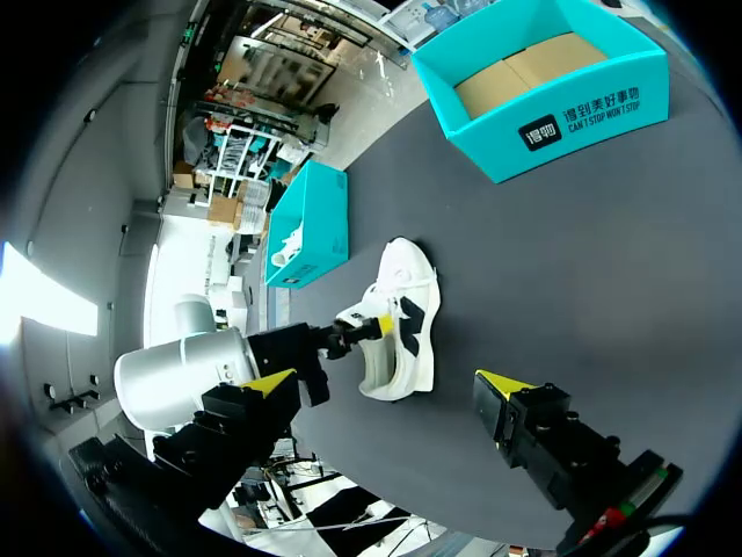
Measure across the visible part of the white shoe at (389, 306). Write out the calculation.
True size ≈ 27.9 cm
Endpoints: (382, 399), (395, 239)
Size in the image = √((395 − 382)² + (399 − 239)²) = 161 px
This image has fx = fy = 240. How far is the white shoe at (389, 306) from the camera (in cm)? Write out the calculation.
Depth = focal length × true size / size in the image = 240 × 27.9 / 161 = 41.6 cm
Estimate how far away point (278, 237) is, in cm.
87.9
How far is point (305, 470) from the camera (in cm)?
174.2
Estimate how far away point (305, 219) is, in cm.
57.6
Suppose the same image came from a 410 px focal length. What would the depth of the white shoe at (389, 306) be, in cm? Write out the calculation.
Depth = focal length × true size / size in the image = 410 × 27.9 / 161 = 71.0 cm
